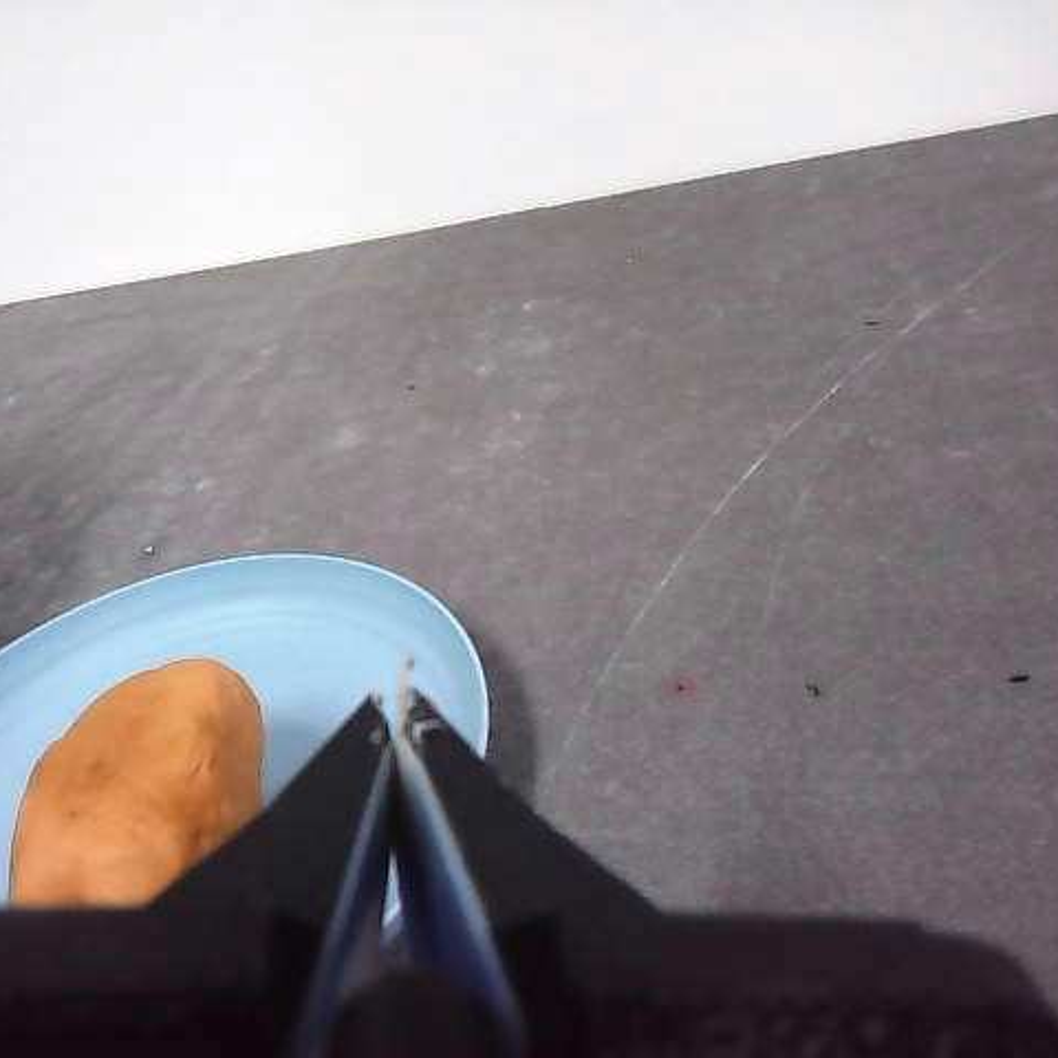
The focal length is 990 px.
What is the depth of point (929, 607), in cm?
30.3
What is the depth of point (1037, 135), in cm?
62.1
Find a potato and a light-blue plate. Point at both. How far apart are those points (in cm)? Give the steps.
Potato: pixel (150, 781), depth ~ 23.9 cm
Light-blue plate: pixel (318, 629), depth ~ 35.3 cm
Gap across the image ~ 4.0 cm
Depth gap = 35.3 - 23.9 = 11.4 cm
Straight-line distance = sqrt(gap across the image**2 + depth gap**2) = sqrt(4.0**2 + 11.4**2) = 12.1 cm
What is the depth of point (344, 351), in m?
0.60
